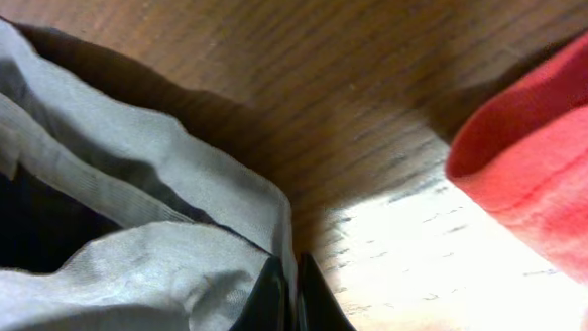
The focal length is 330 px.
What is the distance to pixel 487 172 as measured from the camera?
0.244ft

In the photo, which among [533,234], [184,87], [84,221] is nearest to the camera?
[533,234]

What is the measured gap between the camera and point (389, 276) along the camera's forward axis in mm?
112

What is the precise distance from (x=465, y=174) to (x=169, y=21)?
0.087m

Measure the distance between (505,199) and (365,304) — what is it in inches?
2.63

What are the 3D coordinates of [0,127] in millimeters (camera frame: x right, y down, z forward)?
(-103, -13, 112)

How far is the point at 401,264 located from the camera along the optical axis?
109mm

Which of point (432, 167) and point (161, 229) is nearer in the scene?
point (432, 167)

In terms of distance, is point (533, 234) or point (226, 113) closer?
point (533, 234)

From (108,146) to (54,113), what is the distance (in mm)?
21

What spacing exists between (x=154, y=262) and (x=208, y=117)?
2.38 inches

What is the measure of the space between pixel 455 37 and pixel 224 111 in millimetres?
64

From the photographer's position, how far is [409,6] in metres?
0.074

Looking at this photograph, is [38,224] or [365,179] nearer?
[365,179]

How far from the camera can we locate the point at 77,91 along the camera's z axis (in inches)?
3.93

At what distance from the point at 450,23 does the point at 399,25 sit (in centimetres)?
1.1

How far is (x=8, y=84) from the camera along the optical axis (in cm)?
10.8

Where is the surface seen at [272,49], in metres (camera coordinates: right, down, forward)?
(-0.006, -0.031, 0.087)

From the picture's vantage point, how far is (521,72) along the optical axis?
2.94 inches

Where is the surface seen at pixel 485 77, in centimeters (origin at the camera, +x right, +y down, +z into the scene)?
(4.5, -2.1, 7.7)

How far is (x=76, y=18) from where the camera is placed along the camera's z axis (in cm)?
9.7

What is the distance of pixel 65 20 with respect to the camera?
0.322 feet

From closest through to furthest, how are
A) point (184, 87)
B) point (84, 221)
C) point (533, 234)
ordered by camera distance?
point (533, 234) < point (184, 87) < point (84, 221)
